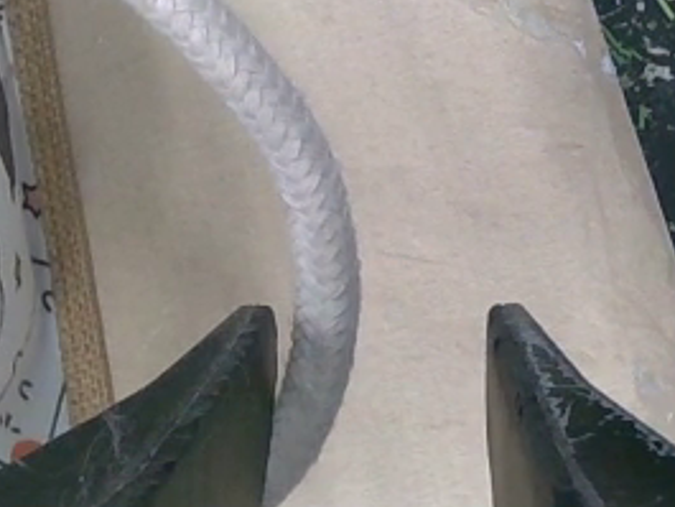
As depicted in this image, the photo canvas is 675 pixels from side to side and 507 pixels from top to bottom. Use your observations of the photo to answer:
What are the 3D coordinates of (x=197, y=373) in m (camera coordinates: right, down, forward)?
(-0.016, 0.013, 0.117)

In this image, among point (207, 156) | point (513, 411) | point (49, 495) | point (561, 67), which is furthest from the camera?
point (207, 156)

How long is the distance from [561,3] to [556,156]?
42 millimetres

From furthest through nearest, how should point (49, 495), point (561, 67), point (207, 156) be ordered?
point (207, 156), point (561, 67), point (49, 495)

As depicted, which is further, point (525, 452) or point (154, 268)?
point (154, 268)

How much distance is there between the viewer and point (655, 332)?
26.0 cm

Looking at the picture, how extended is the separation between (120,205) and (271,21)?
0.068m

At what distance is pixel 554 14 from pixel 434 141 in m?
0.048

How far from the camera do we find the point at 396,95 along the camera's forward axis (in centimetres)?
27.4

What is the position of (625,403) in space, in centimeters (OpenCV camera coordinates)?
(7.7, 4.0, 26.2)

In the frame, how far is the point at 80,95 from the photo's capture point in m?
0.294

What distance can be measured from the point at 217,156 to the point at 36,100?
0.056 metres

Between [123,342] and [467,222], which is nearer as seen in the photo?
[467,222]

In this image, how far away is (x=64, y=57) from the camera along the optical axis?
29.4cm

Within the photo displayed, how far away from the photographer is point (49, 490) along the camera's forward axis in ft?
0.280

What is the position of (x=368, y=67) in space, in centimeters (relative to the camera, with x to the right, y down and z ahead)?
(0.9, -5.2, 27.5)

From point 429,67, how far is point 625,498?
20.6 centimetres

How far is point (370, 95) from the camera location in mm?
275

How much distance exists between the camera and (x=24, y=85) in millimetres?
293

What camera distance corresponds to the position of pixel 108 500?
82 millimetres

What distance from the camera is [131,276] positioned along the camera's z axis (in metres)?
0.291

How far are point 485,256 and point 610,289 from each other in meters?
0.035

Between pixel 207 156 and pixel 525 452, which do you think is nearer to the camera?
pixel 525 452
